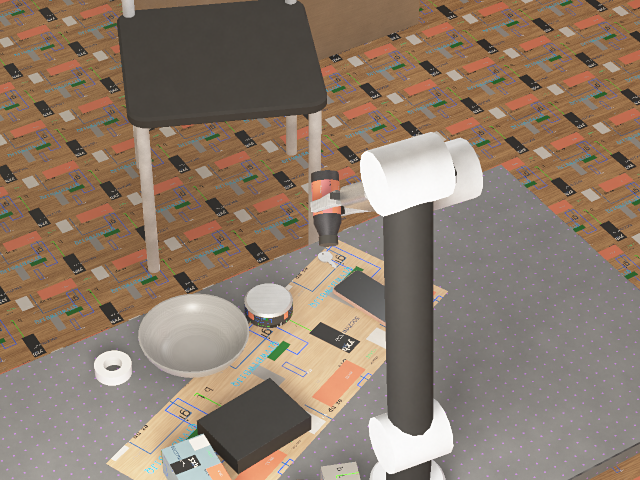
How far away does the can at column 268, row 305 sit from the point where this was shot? 2.85m
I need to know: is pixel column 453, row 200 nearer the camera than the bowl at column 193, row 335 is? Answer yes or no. yes
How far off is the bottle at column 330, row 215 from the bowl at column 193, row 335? 0.44m
